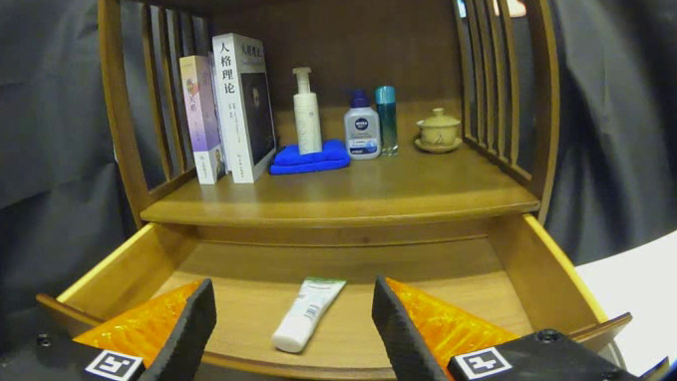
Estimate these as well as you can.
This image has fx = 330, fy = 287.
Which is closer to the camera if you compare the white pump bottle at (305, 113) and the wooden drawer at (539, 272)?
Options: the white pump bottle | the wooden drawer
the wooden drawer
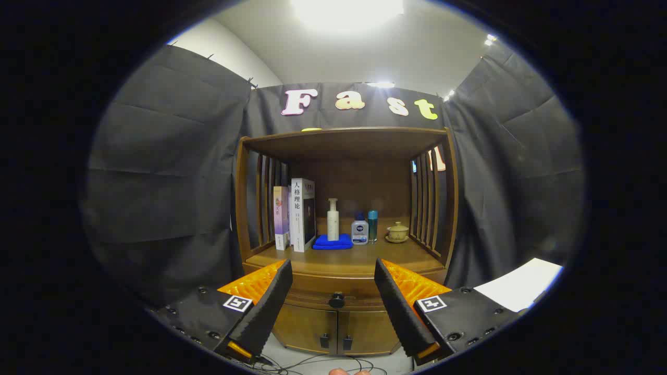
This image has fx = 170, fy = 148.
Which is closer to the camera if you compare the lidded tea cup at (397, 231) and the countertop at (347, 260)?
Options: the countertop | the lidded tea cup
the countertop
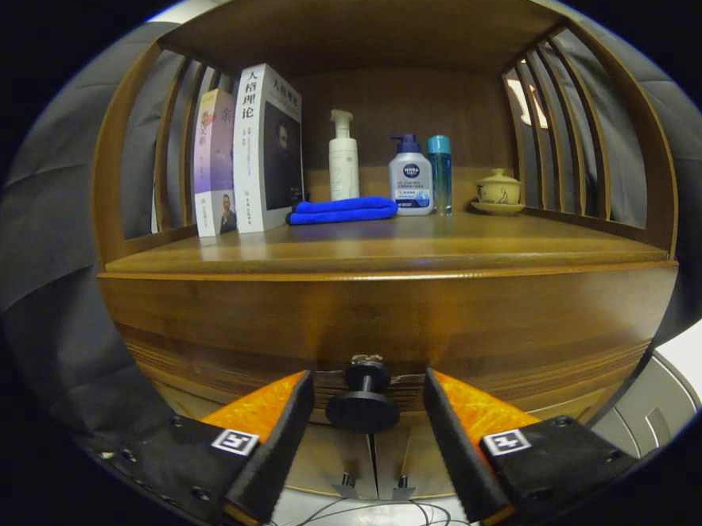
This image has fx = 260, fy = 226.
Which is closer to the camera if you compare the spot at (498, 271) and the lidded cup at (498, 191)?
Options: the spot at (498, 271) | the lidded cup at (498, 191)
the spot at (498, 271)
